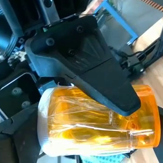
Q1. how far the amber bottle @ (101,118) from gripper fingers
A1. 23 millimeters

